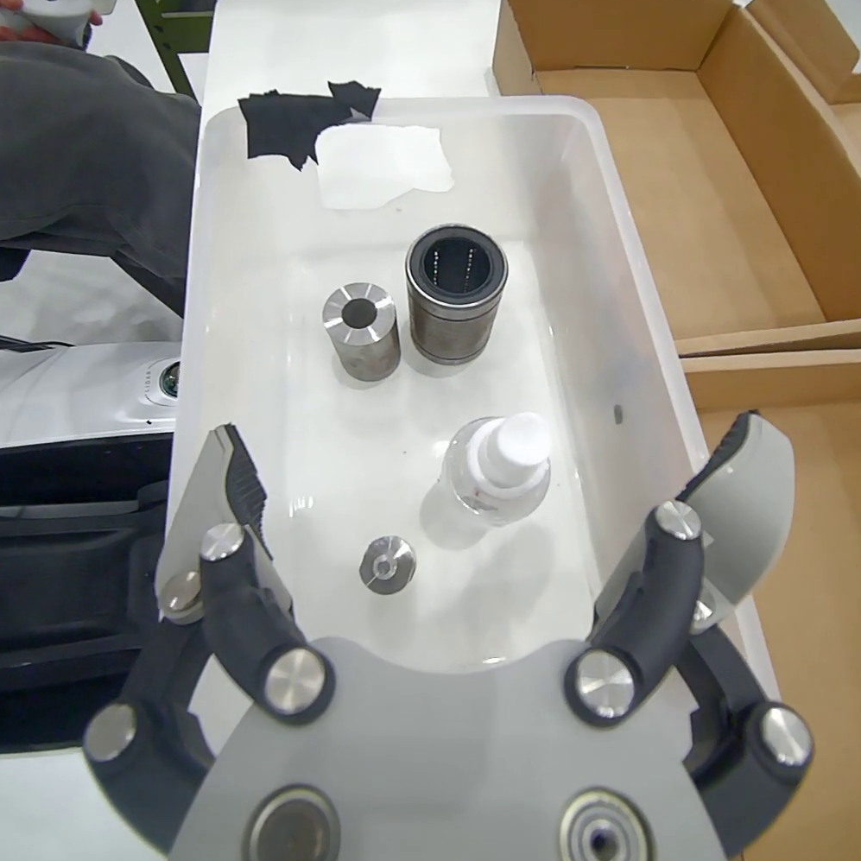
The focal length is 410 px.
Operator: How wide is the small metal knob from the gripper's point of view?
(a) 0.5 in
(b) 0.9 in
Robot: b
Operator: Now determine: the white paper scrap or the small metal knob, which is farther from the camera?
(a) the white paper scrap
(b) the small metal knob
Robot: a
Operator: Is the white paper scrap's width under 4 in?
(a) Yes
(b) No
Robot: a
Operator: What's the camera's distance to the grey steel cylinder?
(a) 36.6 in
(b) 8.4 in
(c) 17.5 in
Robot: b
Operator: Let me know the length of the white paper scrap.
(a) 4.6 in
(b) 1.7 in
(c) 7.5 in
(d) 2.8 in
Robot: d
